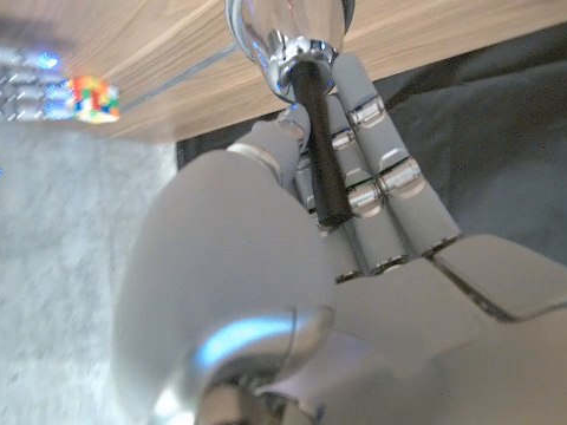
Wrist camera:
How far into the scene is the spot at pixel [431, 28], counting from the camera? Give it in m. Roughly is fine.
That's 0.38m.
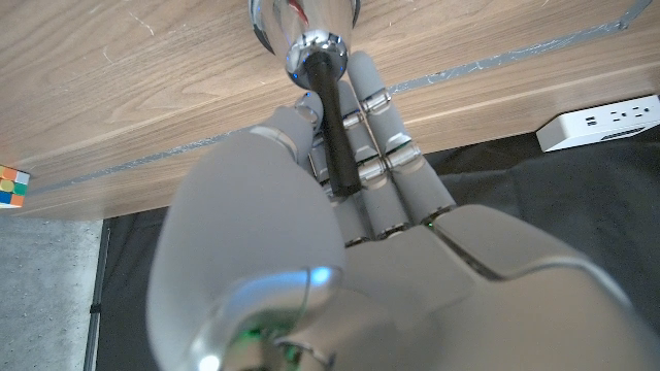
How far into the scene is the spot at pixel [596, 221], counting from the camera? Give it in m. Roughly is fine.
That's 0.41m.
